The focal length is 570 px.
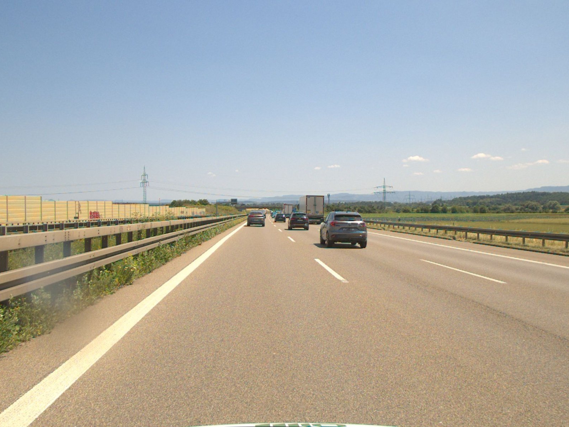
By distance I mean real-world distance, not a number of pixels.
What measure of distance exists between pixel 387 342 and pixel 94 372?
340cm

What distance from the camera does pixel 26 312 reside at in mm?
7175

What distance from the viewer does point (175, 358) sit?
5976mm

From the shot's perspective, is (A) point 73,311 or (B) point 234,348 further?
(A) point 73,311

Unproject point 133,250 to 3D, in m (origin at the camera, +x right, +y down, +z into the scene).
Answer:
(-3.71, 0.86, 14.01)

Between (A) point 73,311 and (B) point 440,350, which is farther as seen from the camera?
(A) point 73,311

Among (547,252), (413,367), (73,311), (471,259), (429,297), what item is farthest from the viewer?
(547,252)

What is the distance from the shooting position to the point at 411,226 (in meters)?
51.2

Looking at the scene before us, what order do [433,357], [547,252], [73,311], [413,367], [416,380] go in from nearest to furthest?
[416,380] → [413,367] → [433,357] → [73,311] → [547,252]

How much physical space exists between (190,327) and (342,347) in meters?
2.13

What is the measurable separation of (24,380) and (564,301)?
9.04 metres

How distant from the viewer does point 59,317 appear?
7.88 meters

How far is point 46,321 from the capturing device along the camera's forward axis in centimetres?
723

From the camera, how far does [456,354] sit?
638 cm

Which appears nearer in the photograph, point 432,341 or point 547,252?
point 432,341

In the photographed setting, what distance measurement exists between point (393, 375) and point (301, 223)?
46.0 meters

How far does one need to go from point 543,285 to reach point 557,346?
20.9ft

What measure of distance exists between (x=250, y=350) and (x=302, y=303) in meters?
3.46

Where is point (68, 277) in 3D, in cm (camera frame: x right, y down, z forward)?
(-340, 96, 897)

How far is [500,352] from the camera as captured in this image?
6499 millimetres

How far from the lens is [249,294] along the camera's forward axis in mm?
10774

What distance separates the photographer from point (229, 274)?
13.9m

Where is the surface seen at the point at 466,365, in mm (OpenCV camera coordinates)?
(1855, 1481, 5933)
